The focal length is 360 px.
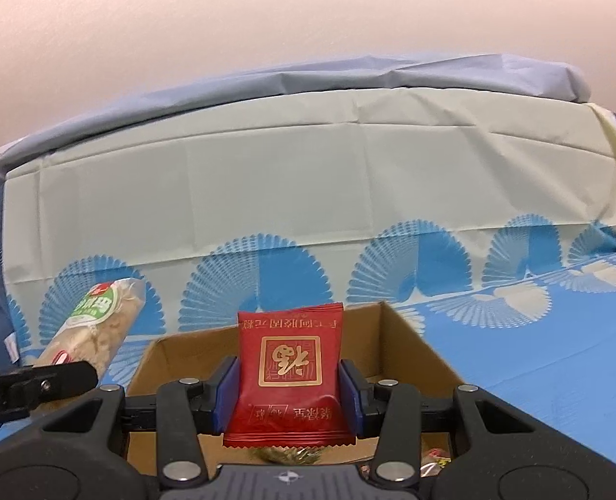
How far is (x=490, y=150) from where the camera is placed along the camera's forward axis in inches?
27.80

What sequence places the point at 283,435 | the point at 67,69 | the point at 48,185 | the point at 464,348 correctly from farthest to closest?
the point at 67,69, the point at 48,185, the point at 464,348, the point at 283,435

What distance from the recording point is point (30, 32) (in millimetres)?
609

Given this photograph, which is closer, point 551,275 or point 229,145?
point 229,145

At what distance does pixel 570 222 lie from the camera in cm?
74.5

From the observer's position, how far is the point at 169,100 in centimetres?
62.0

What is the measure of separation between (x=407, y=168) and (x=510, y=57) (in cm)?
54.6

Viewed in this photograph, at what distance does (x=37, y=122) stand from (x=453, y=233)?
39.17 inches

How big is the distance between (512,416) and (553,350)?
1.722 ft

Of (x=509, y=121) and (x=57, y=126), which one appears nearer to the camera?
(x=57, y=126)

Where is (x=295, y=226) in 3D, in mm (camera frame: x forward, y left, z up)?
(650, 21, 43)

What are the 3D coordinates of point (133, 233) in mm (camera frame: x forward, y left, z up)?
(601, 312, 34)

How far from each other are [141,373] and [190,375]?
8.9 centimetres

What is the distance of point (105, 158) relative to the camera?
593 millimetres

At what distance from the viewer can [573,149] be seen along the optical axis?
758 millimetres

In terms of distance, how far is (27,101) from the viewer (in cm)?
65.2

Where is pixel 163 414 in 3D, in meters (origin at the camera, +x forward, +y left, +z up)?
(0.074, 0.034, -0.038)

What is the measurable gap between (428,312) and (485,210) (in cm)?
26.0

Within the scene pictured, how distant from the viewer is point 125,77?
69.9cm

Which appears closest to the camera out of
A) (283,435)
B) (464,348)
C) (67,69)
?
(283,435)

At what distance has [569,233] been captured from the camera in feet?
2.455

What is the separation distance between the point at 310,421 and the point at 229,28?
85.8 cm

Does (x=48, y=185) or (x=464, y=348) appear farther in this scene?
(x=48, y=185)
